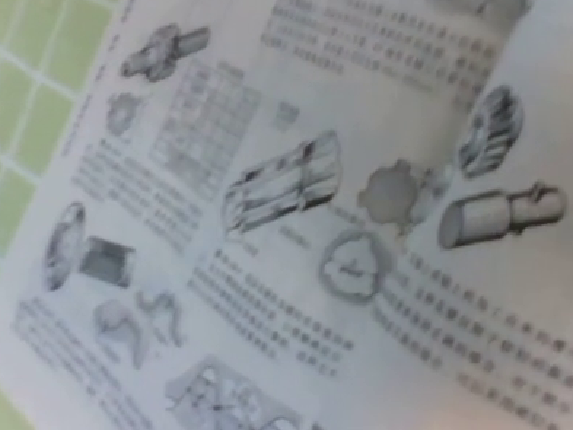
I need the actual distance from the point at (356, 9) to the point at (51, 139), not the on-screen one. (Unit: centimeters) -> The straight-line distance between the point at (356, 9) and the point at (51, 139) is 17.0 centimeters.
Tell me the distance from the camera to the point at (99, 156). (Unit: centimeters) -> The camera is separated from the point at (99, 156) by 32.2 centimeters.
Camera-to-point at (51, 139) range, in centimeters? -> From where the picture was taken, the point at (51, 139) is about 36.8 centimeters away.
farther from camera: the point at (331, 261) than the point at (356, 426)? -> Yes.
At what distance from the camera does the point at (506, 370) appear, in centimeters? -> The point at (506, 370) lies at roughly 17.0 centimeters from the camera.
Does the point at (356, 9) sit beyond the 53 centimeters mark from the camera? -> No.
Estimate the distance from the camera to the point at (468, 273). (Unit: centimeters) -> The distance from the camera to the point at (468, 273) is 17.6 centimeters.
